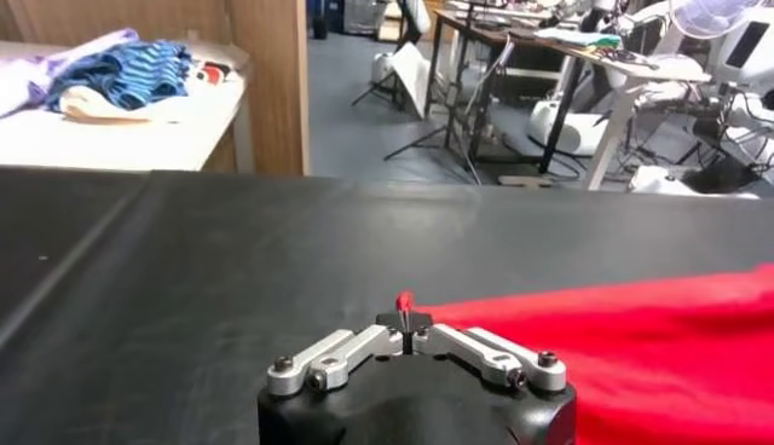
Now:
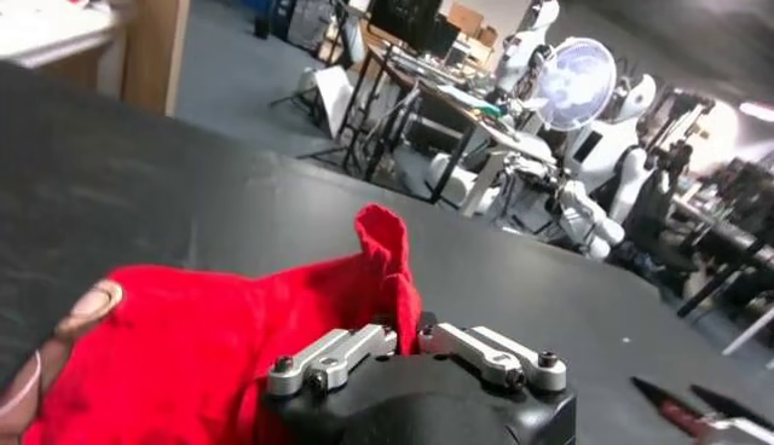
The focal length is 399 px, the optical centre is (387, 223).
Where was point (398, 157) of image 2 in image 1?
[493, 119]
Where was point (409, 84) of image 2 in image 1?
[498, 40]
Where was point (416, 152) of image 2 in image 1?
[508, 107]
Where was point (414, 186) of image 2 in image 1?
[518, 146]
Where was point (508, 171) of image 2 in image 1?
[638, 103]
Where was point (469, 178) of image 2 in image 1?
[583, 121]
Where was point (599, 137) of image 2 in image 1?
[764, 27]
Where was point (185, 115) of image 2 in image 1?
hidden
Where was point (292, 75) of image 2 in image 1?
[362, 67]
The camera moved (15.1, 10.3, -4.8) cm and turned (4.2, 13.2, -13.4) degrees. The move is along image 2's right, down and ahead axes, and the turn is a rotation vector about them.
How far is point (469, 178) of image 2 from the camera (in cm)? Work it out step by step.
In image 1: (583, 121)
Lens distortion: small
Corrected for the turn = (583, 121) rotated by (-4.2, -13.2, 13.4) degrees = (491, 192)
Parallax in x = 491 - 469 = 22 px
Pixels from centre = 491 - 387 = 104 px
Depth = (focal length * move right - pixels from centre * move ahead) / parallax = (399 * 15.1 - 104 * (-4.8)) / 22 = (6024.9 - (-499.2)) / 22 = 6524.1 / 22 = 296.6 cm
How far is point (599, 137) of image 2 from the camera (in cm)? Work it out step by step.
In image 1: (764, 27)
Lens distortion: small
Corrected for the turn = (764, 27) rotated by (-4.2, -13.2, 13.4) degrees = (637, 156)
Parallax in x = 637 - 599 = 38 px
Pixels from centre = 637 - 387 = 250 px
Depth = (focal length * move right - pixels from centre * move ahead) / parallax = (399 * 15.1 - 250 * (-4.8)) / 38 = (6024.9 - (-1200)) / 38 = 7224.9 / 38 = 190.1 cm
